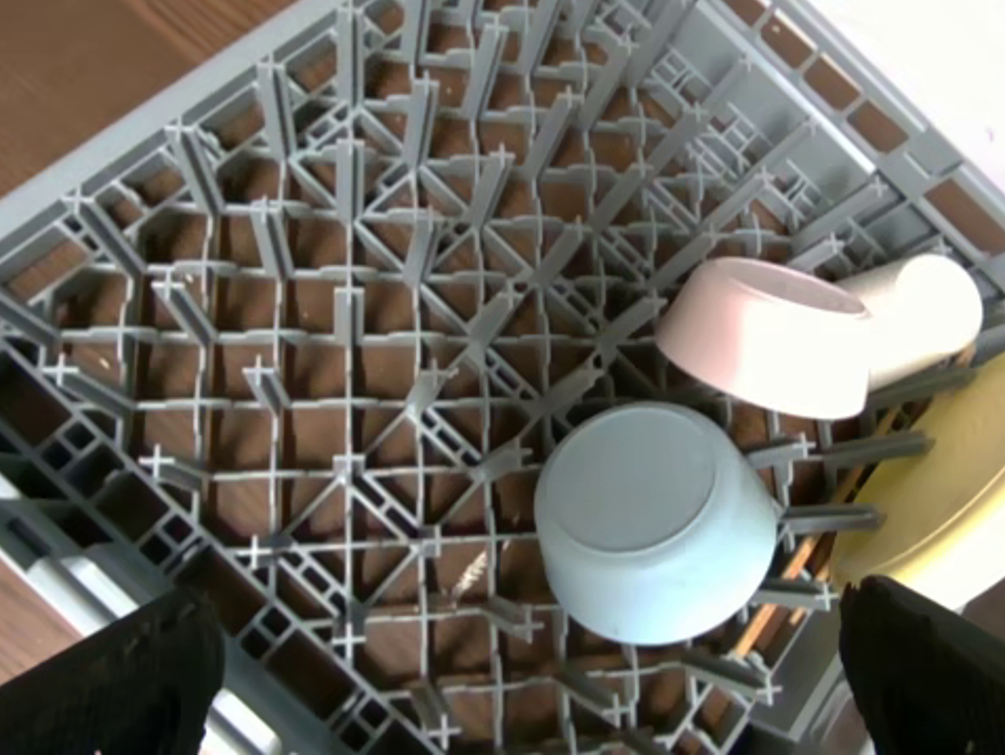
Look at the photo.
### Jaw opening for the light-blue bowl at column 654, row 526?
11.1 centimeters

### distance the cream cup at column 917, row 314 and the pinkish-white bowl at column 770, row 337
10.2 centimeters

